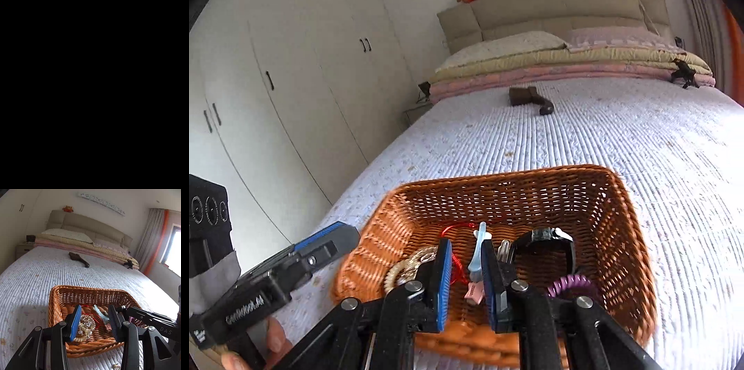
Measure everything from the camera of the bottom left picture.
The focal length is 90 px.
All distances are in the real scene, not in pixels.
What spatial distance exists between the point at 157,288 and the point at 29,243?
2.19m

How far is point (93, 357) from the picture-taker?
0.444 feet

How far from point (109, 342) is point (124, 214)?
7.385 ft

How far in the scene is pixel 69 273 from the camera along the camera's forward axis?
1.527ft

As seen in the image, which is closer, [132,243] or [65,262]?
[65,262]

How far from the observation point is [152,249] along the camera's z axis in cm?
161.8

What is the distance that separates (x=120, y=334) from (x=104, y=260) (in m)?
1.08

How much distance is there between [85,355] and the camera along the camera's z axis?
0.10 meters

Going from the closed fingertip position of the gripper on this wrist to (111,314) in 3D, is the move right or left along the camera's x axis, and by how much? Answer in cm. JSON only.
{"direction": "right", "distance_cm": 1.8}

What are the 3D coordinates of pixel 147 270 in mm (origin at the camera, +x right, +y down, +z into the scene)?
(1400, -236, 1783)

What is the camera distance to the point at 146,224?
5.661ft

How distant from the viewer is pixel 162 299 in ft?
2.01

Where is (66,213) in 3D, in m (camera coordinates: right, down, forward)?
(-0.463, -1.232, 1.192)

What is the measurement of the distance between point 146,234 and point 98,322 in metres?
2.54

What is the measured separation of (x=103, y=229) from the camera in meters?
1.52

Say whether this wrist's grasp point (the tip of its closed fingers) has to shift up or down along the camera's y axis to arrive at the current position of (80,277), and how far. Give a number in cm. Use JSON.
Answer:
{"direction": "up", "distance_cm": 5.4}

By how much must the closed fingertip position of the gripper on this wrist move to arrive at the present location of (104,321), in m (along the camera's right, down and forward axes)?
(0.031, 0.072, 0.085)

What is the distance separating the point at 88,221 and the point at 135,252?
60.64 inches

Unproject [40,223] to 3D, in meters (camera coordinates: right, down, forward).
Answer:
(-1.015, -1.140, 1.221)

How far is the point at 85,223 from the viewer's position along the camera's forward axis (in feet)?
4.51

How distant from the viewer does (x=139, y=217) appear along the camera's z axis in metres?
1.58

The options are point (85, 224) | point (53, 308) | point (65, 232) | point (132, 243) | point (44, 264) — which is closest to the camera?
point (53, 308)

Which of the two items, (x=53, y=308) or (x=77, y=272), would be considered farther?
(x=77, y=272)

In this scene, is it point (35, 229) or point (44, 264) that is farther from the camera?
point (35, 229)

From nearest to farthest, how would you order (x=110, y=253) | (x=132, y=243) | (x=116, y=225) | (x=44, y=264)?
(x=44, y=264) < (x=110, y=253) < (x=116, y=225) < (x=132, y=243)

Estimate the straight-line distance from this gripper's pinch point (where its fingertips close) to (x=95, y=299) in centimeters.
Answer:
15.6

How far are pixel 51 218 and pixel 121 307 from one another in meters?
1.72
